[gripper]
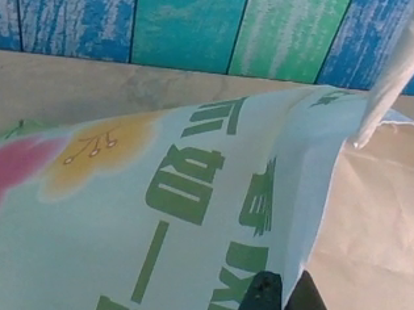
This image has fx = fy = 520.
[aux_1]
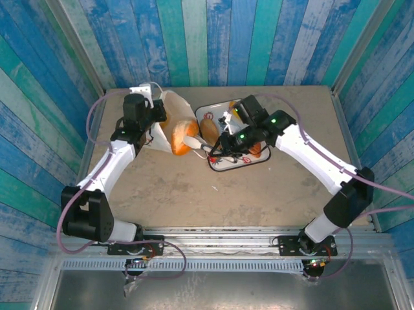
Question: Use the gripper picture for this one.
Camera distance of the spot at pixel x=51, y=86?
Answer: about 45.0 cm

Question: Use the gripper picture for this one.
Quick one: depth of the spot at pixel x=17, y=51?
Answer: about 46.6 cm

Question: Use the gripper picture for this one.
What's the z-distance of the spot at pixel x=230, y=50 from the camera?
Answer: about 49.6 cm

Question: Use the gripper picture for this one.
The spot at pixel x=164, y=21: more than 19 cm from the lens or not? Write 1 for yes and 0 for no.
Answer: 1

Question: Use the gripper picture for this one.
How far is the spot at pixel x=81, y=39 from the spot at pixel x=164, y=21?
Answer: about 7.8 cm

